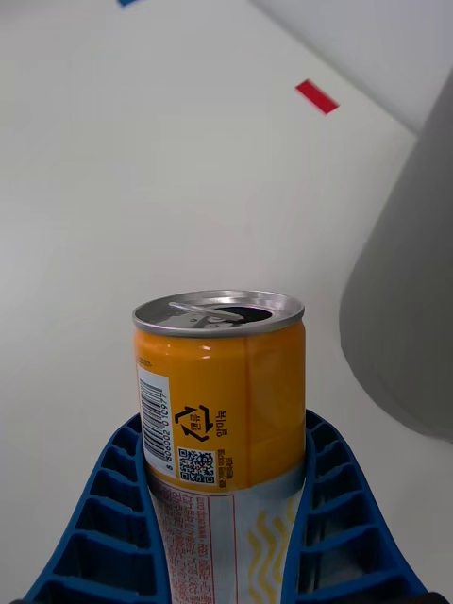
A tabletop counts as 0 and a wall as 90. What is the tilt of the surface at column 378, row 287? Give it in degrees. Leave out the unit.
0
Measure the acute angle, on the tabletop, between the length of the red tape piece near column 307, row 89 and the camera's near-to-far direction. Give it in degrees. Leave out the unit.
37
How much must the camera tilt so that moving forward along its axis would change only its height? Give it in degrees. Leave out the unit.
21
